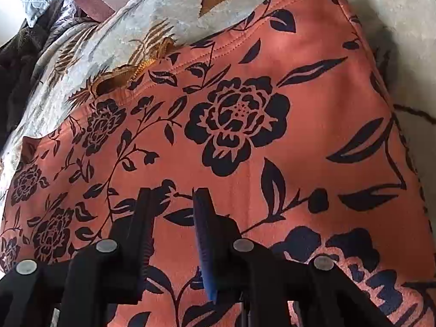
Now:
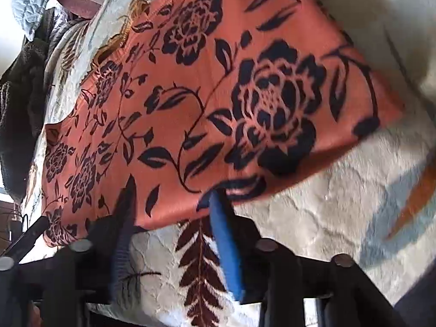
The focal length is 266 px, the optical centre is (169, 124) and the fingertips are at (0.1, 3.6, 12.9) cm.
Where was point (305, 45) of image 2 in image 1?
[392, 257]
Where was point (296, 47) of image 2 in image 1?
[380, 251]
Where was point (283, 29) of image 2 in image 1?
[373, 218]
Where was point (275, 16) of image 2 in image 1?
[368, 191]
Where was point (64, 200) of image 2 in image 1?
[24, 238]
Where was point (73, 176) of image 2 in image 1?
[40, 219]
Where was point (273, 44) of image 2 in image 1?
[354, 231]
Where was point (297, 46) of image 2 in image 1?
[382, 252]
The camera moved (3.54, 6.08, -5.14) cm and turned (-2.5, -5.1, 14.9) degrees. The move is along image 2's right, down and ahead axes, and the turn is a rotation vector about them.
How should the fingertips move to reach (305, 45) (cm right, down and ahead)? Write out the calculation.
Match in image 1: (392, 257)
Lens distortion: too large to triangulate
Estimated depth ≈ 10.9 cm
Right of the camera ≈ 6.4 cm
Down from the camera ≈ -3.7 cm
Offset = (right, down, depth) - fingertips = (6.4, -3.7, 10.9) - (0.1, 3.6, 12.9) = (6.3, -7.3, -2.0) cm
Between the fingers? no
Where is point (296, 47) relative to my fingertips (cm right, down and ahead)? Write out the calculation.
Match in image 1: (380, 251)
Lens distortion: too large to triangulate
Estimated depth ≈ 11.4 cm
Right of the camera ≈ 6.1 cm
Down from the camera ≈ -3.8 cm
Offset = (right, down, depth) - fingertips = (6.1, -3.8, 11.4) - (0.1, 3.6, 12.9) = (6.0, -7.4, -1.5) cm
Between the fingers? no
